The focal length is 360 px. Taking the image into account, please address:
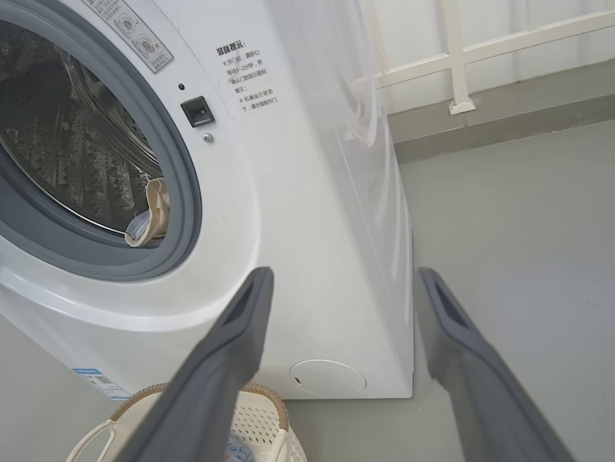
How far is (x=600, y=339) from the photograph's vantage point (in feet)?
1.380

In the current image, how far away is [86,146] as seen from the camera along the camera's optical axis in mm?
647

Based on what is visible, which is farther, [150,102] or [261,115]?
[150,102]

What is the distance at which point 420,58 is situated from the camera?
886mm

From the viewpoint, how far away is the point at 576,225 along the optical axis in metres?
0.568

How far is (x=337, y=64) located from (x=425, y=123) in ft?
2.254

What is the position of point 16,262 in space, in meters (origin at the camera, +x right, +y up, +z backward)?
(-0.364, -0.039, -0.462)

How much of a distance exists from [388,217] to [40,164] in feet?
1.733

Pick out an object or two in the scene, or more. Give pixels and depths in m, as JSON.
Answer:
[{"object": "white railing", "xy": [454, 54], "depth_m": 0.834}]

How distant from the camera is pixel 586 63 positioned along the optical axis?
0.861 m

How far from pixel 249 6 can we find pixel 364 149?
201mm

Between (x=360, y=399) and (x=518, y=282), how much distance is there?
299mm

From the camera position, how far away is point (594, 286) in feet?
1.561

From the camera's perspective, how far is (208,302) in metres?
0.422

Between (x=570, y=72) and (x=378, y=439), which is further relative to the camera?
(x=570, y=72)

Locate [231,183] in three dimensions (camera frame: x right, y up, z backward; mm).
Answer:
(-63, 40, -304)

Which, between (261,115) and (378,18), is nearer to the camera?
(261,115)

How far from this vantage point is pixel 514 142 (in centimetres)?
81.2
